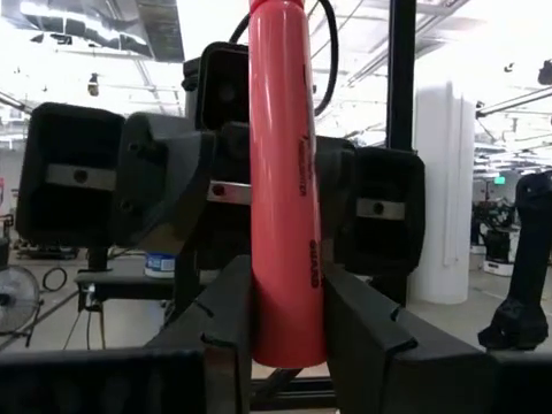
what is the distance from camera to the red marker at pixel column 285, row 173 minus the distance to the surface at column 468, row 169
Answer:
-400.2 centimeters
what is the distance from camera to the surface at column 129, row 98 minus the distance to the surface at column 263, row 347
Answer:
468.0 centimeters
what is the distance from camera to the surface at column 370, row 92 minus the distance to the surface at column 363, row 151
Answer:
462.6 centimeters
